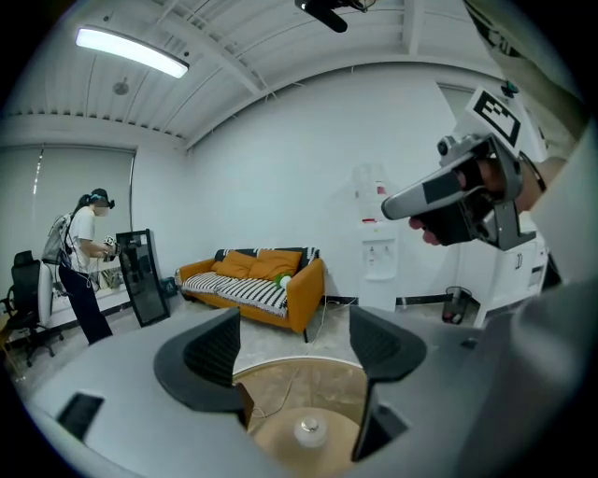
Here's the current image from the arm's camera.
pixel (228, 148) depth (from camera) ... 1.91 metres
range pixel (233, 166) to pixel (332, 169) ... 1.49 metres
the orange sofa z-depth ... 1.37 metres
